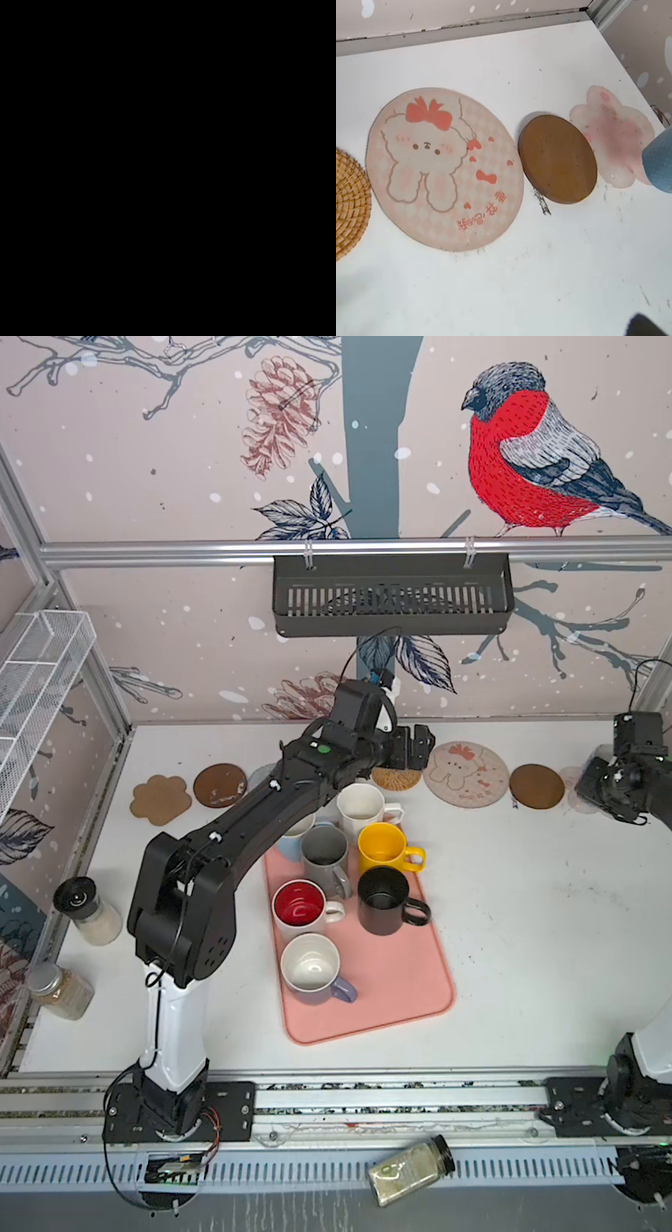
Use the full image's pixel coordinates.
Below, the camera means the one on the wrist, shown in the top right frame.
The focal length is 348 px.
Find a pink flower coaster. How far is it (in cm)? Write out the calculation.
Location: (612, 131)
Opposite edges: (592, 86), (643, 183)
Size in the image = sqrt((643 - 592)^2 + (183 - 86)^2) = 110 px
Physical size ≈ 14.9 cm
Distance from the camera = focal length * physical size / size in the image = 348 * 14.9 / 110 = 47.1 cm
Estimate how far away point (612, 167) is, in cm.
46.7
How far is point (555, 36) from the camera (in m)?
0.556
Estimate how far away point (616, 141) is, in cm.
49.3
